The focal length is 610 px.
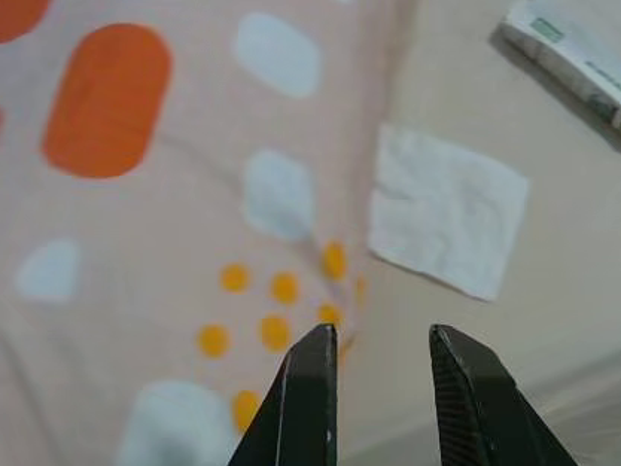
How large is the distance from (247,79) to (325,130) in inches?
1.64

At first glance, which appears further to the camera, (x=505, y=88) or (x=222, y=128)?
(x=505, y=88)

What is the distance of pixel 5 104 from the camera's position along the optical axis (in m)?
0.271

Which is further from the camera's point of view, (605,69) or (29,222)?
(605,69)

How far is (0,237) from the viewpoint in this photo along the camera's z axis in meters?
0.243

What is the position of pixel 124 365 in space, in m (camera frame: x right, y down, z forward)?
(-0.070, 0.050, 0.227)

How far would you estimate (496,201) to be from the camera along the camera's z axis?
0.392 metres

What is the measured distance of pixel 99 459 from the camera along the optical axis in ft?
0.715

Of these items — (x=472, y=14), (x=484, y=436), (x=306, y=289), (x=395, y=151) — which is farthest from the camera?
(x=472, y=14)

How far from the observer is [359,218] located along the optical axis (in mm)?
286

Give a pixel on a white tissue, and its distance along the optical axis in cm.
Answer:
(444,207), 38.7 cm

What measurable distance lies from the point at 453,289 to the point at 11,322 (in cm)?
23.9

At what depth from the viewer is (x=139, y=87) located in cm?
26.9

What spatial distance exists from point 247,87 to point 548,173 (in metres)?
0.231

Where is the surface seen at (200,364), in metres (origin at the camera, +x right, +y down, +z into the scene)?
(-0.042, 0.051, 0.232)

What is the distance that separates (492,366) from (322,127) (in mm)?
208

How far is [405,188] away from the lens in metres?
0.390

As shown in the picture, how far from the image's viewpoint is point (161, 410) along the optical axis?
0.737 feet
